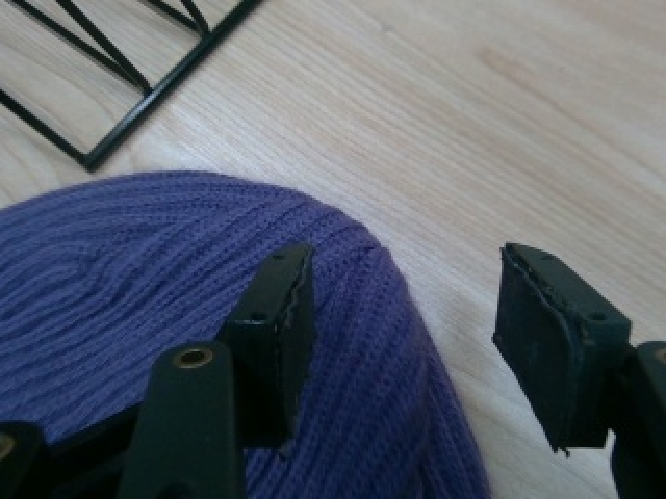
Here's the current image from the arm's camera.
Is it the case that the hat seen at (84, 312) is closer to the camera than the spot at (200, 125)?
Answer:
Yes.
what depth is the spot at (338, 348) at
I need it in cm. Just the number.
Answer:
10.9
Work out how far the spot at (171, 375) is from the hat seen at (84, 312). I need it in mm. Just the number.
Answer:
79
